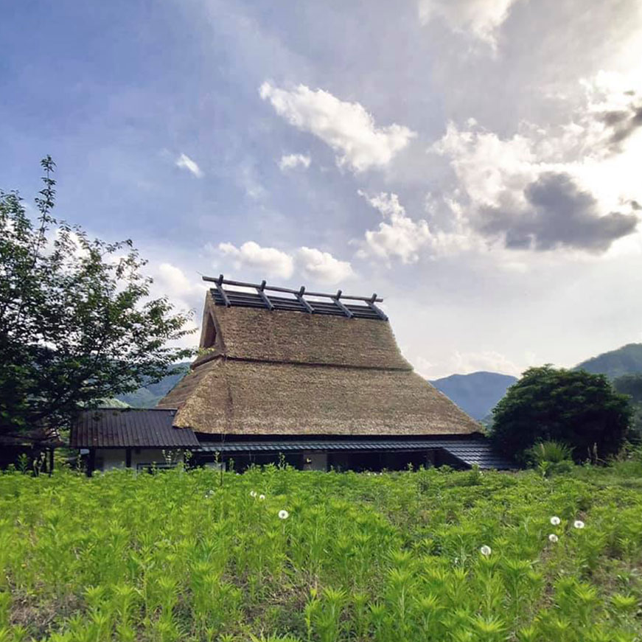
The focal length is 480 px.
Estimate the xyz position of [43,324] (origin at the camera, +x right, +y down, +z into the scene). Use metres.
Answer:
(-8.54, 0.13, 14.43)

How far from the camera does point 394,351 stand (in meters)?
27.0

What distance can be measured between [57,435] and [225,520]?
13.6 metres

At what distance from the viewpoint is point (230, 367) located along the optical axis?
2111 cm

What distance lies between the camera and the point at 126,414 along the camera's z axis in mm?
17316

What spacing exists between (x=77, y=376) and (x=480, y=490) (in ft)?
39.7

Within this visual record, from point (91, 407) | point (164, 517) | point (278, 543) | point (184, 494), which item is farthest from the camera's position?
point (91, 407)

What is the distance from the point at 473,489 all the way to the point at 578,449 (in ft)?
49.1

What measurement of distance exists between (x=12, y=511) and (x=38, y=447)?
36.2 ft

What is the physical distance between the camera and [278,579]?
3.95 meters

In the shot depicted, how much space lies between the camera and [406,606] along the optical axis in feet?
9.37

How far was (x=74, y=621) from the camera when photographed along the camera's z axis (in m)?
2.65

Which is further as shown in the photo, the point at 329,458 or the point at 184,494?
the point at 329,458

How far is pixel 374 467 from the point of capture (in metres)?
21.1

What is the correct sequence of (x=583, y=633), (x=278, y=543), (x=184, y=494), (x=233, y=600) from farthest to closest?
1. (x=184, y=494)
2. (x=278, y=543)
3. (x=233, y=600)
4. (x=583, y=633)

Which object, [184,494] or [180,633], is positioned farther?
[184,494]

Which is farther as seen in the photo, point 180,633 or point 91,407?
point 91,407

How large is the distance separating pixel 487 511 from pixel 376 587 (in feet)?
9.86

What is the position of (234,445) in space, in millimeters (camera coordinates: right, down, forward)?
(-3216, 4612, 17507)

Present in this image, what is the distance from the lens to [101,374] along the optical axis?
15122mm

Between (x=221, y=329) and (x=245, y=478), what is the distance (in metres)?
15.4

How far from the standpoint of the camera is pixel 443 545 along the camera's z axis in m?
4.49

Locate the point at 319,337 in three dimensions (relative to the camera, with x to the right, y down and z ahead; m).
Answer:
(-0.09, 0.90, 25.57)
